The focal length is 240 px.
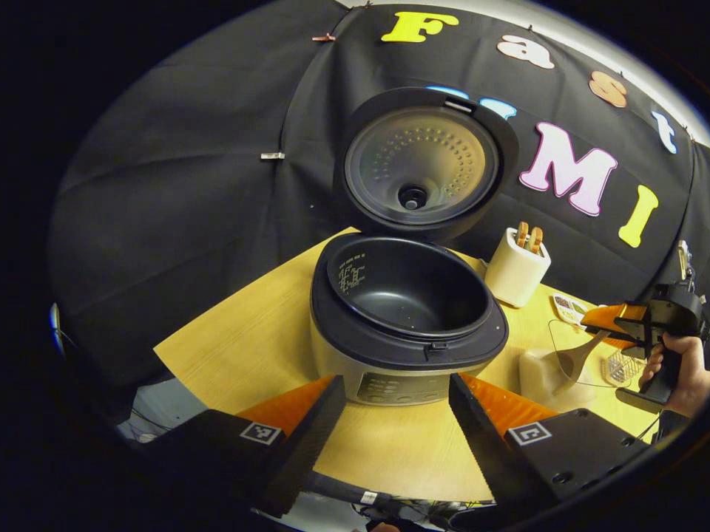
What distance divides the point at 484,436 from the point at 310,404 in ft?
0.28

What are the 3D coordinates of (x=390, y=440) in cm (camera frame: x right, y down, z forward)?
(2.9, 23.7, 20.8)

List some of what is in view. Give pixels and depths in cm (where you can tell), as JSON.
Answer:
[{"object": "toaster", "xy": [516, 267], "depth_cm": 45.8}, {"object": "rice cooker", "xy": [409, 346], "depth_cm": 19.3}, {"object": "spoon", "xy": [575, 357]}, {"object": "container", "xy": [553, 377]}]

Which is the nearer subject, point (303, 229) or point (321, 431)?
point (321, 431)

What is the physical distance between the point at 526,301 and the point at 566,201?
454 millimetres

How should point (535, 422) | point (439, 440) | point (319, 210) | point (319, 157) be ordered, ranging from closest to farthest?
point (535, 422), point (439, 440), point (319, 157), point (319, 210)

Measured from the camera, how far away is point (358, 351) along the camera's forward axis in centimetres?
18.6

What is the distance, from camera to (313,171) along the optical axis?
83.2 cm

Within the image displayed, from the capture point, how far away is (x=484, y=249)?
2.394 feet

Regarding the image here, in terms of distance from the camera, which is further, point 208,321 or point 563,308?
point 563,308

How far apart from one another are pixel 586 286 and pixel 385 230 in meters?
0.88

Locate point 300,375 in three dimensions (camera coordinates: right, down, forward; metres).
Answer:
(-0.080, 0.165, 0.282)

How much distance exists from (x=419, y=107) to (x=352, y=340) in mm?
272

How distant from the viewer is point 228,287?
834 millimetres

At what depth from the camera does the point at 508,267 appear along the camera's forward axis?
47.5 cm

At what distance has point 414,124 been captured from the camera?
21.8 cm

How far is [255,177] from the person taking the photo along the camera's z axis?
0.77 meters

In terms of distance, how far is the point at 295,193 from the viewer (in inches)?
34.33
